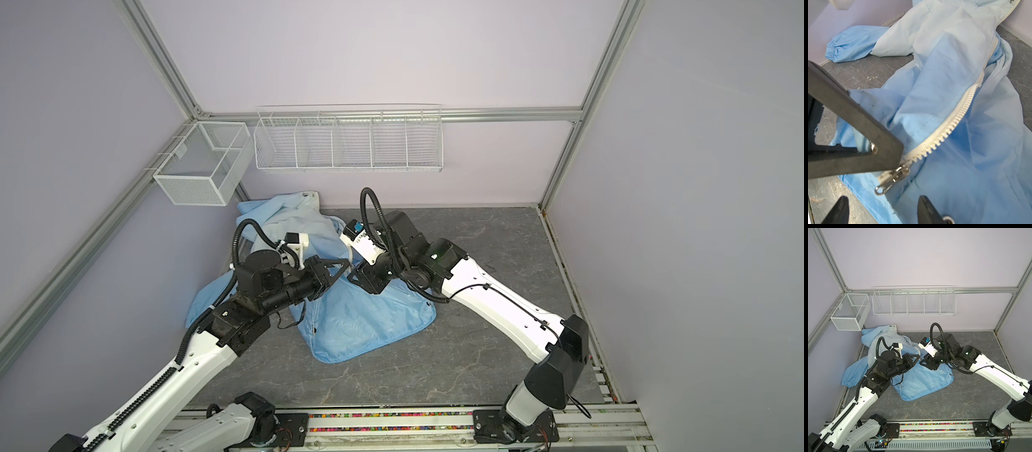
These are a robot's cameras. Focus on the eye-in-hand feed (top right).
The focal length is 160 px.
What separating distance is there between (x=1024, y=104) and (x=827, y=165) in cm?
47.3

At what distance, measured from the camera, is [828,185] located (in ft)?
1.094

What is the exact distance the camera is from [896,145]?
0.086m

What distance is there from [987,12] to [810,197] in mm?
672

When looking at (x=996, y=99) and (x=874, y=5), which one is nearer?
(x=996, y=99)

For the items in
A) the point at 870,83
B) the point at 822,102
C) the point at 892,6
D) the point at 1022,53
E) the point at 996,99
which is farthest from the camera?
the point at 892,6

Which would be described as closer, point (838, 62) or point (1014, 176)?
point (1014, 176)

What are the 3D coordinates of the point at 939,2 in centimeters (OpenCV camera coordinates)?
(4.8, -29.1, 47.5)

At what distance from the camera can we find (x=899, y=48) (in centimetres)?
48.4

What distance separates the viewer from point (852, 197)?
12.92 inches

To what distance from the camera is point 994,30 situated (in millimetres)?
449

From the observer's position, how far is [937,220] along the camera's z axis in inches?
2.87

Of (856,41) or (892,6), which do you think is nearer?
(856,41)

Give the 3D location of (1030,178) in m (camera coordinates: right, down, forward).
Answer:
(0.210, 0.125, 0.368)

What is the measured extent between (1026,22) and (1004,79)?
0.218 meters

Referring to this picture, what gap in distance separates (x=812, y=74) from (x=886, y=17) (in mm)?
657

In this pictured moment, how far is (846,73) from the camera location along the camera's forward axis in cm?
47.6

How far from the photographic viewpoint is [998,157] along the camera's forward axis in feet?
1.118

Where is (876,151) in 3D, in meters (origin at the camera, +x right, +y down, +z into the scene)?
(-0.024, 0.020, 0.081)

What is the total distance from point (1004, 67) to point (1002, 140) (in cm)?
16.8

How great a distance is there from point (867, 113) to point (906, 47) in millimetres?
447

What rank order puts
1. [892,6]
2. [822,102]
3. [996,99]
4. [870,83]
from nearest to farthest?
1. [822,102]
2. [996,99]
3. [870,83]
4. [892,6]

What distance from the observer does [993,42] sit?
42.0cm
